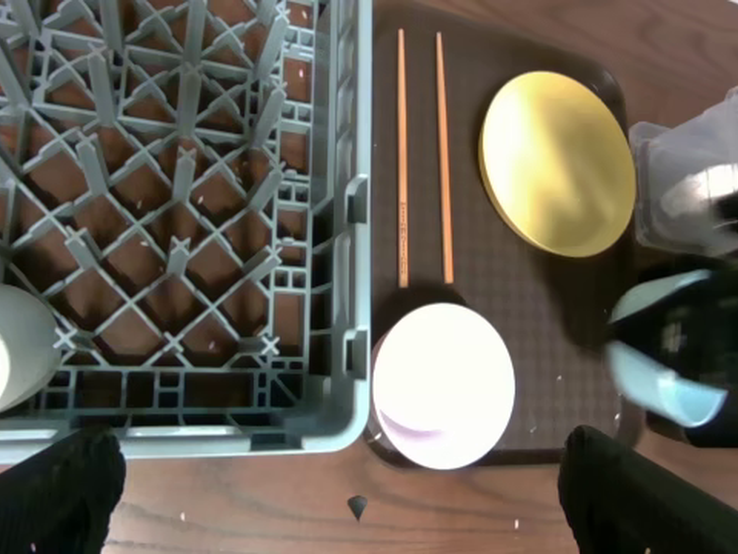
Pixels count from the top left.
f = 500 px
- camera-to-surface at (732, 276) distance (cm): 31.1
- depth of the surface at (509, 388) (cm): 39.3
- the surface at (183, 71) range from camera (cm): 34.9
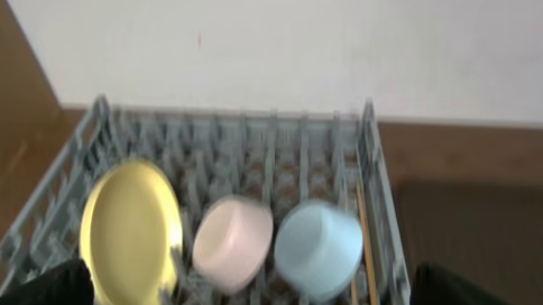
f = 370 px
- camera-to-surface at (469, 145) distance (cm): 69.3
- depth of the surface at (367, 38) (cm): 63.1
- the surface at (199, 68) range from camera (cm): 69.6
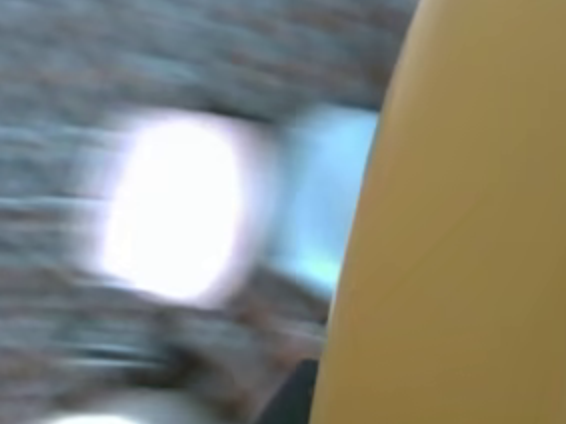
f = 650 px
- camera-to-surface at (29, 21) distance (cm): 52.3
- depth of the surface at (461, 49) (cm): 6.8
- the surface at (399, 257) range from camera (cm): 6.8
